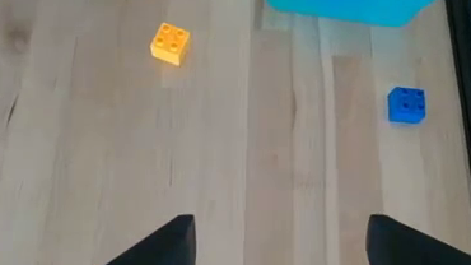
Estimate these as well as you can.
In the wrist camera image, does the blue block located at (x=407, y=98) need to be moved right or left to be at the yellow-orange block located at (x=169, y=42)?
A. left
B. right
A. left
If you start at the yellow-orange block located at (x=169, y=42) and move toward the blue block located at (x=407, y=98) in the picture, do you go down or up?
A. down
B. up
A. down
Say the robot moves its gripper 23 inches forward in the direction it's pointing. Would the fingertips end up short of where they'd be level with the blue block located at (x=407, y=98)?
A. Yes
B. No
B. No
